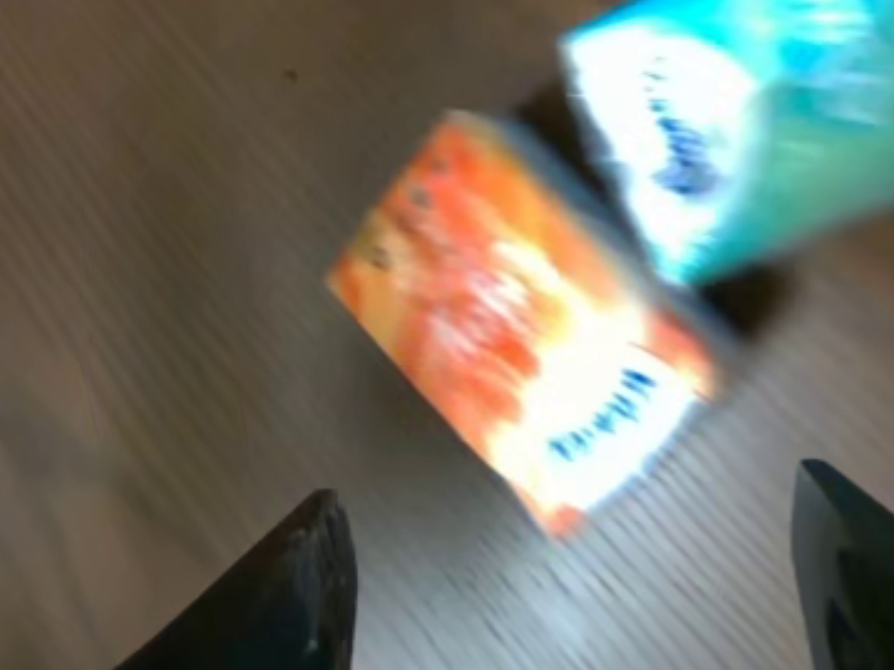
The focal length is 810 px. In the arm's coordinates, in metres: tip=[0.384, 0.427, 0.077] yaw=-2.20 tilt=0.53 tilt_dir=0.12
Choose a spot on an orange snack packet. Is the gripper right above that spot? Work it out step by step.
Orange snack packet: pixel (537, 338)
Going straight down, the gripper lands at: (656, 437)
Gap right in the picture ≈ -0.023 m
Gap up in the picture ≈ 0.015 m
Picture right, in the arm's axes = (cos(yaw), sin(yaw)) = (cos(-2.20), sin(-2.20)) = (-0.589, -0.808)
Picture up, in the arm's axes = (-sin(yaw), cos(yaw)) = (0.808, -0.589)
Move = gap right * picture right + gap up * picture up = -0.023 * (-0.589, -0.808) + 0.015 * (0.808, -0.589) = (0.026, 0.010) m
Target = tip + move = (0.384, 0.427) + (0.026, 0.010) = (0.410, 0.437) m
Length of the move = sqrt(0.026^2 + 0.010^2) = 0.028 m
Lined up (within 0.02 m)? 0.028 >= 0.02, so no
